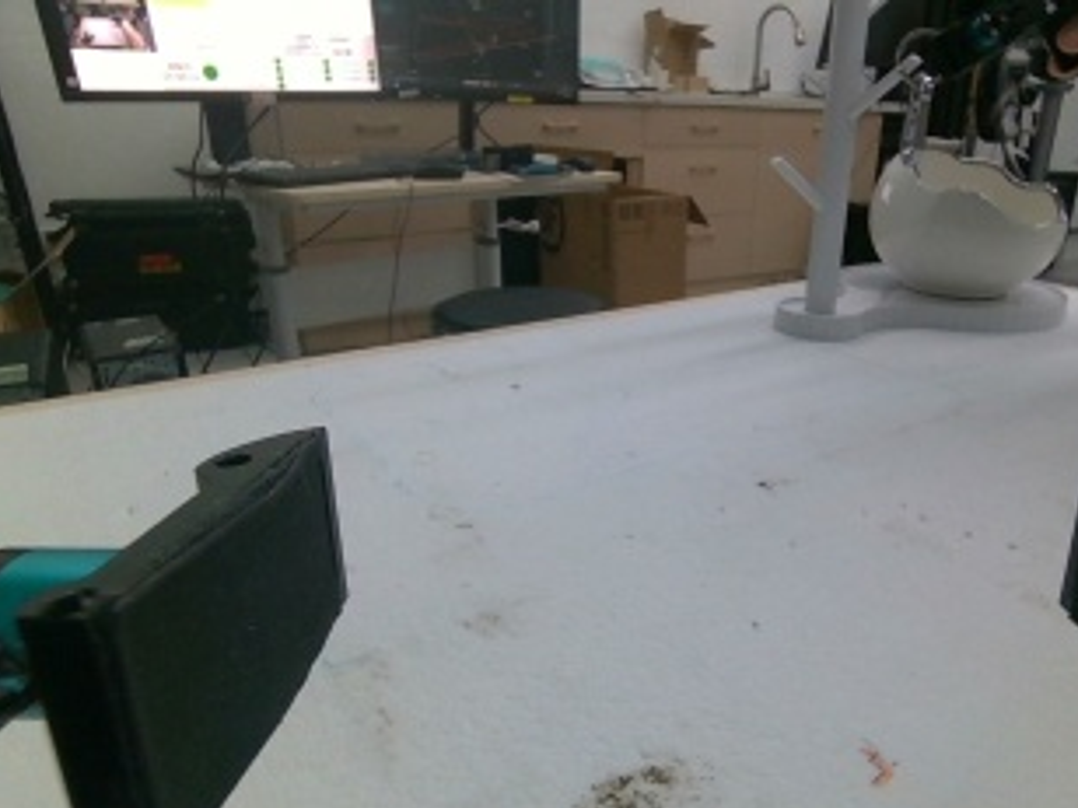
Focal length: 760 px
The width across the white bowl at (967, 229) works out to 13.0 centimetres.
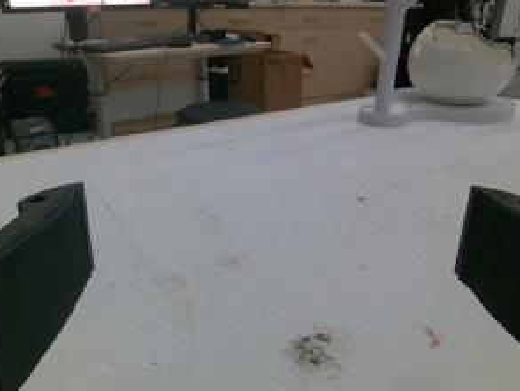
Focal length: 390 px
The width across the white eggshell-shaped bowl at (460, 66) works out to 12.6 centimetres.
